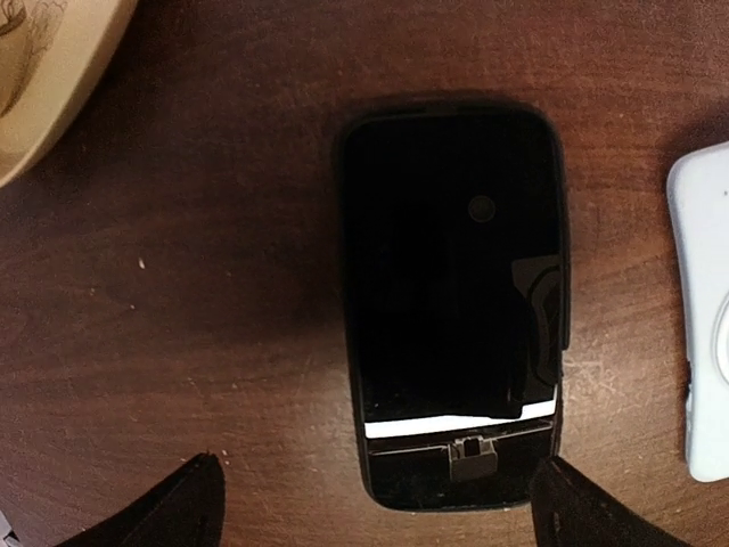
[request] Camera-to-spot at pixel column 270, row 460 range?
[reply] ~15.5 centimetres.
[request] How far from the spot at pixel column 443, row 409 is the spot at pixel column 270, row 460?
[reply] ~8.3 centimetres.
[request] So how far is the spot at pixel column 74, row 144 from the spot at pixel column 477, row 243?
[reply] ~19.1 centimetres.
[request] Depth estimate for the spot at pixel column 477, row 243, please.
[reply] ~12.0 centimetres.
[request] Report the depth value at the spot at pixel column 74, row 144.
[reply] ~14.1 centimetres.
